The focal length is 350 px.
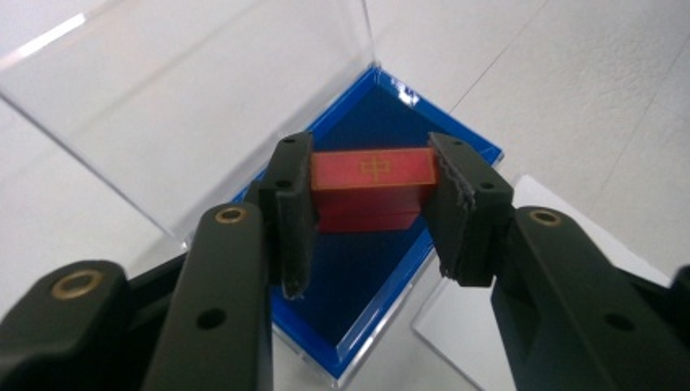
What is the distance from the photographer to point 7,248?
0.16m

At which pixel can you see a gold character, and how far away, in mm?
(375, 166), 101 mm

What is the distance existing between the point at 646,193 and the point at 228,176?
0.23 m

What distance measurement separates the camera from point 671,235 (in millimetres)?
184

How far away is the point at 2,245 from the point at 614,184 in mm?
306

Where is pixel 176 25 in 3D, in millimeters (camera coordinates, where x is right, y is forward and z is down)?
(-104, 217, -105)

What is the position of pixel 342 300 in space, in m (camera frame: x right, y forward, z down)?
(-0.001, 0.144, 0.043)

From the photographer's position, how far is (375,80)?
191 millimetres

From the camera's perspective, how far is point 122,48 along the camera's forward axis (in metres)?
0.21

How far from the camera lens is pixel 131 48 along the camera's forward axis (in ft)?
0.68

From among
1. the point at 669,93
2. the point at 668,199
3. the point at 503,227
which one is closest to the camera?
the point at 503,227

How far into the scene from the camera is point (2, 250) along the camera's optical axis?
0.16m

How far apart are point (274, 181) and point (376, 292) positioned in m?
0.08

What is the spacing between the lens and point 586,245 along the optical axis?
0.07 metres

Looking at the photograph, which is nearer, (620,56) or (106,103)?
(106,103)

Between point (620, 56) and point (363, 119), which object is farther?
point (620, 56)

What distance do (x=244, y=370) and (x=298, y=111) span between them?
0.553ft

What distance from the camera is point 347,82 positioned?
0.21 meters

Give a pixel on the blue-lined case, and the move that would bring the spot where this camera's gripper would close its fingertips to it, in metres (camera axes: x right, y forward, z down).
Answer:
(383, 285), offset (0.011, 0.040, 0.042)
